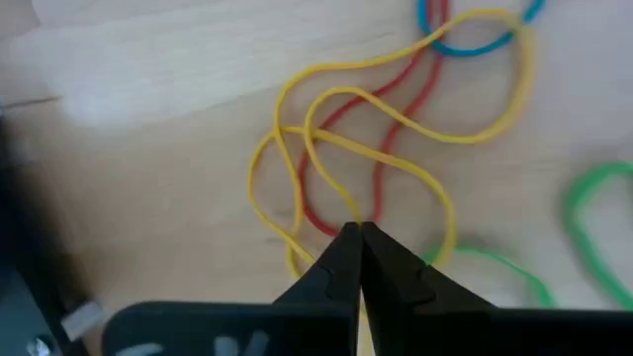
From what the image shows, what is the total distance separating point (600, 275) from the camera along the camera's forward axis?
11.2cm

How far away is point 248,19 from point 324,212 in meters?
0.07

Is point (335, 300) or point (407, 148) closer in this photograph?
point (335, 300)

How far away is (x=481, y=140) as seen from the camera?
0.11 metres

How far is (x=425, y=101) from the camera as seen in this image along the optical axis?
0.11 meters

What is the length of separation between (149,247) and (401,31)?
0.14 meters

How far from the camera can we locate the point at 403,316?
6.1cm

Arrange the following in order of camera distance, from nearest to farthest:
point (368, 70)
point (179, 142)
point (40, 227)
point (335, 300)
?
point (335, 300)
point (368, 70)
point (179, 142)
point (40, 227)

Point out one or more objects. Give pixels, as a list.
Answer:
- yellow rubber band [397, 115]

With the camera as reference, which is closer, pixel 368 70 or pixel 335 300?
pixel 335 300

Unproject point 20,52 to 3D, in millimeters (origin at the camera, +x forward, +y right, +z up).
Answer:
(128, -120, 52)

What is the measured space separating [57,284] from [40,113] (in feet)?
0.26

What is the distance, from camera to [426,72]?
104 mm

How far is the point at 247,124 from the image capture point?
4.70 inches

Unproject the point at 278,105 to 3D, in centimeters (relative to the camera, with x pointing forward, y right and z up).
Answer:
(11.4, -1.5, 2.7)

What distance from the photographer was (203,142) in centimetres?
12.5

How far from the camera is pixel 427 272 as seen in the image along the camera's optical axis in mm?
70

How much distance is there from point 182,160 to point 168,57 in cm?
3.9
